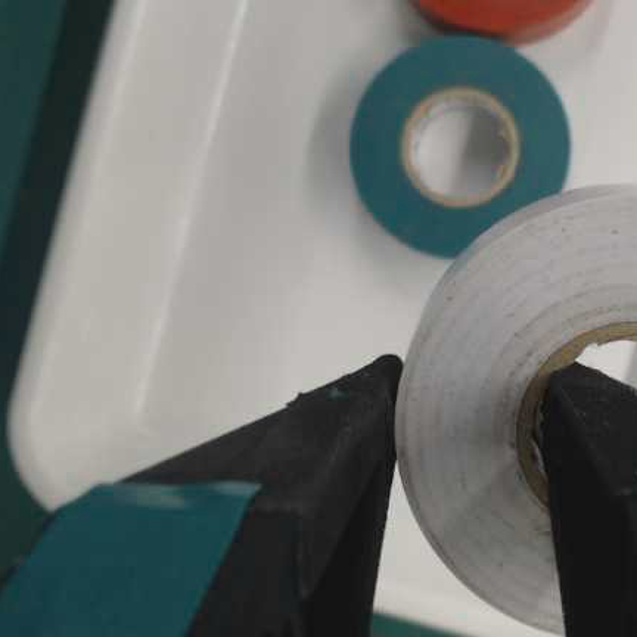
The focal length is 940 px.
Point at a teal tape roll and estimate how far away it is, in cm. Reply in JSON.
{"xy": [440, 74], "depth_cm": 30.2}
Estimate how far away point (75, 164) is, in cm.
28.4
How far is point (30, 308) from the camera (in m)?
0.331
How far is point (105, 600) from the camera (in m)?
0.083
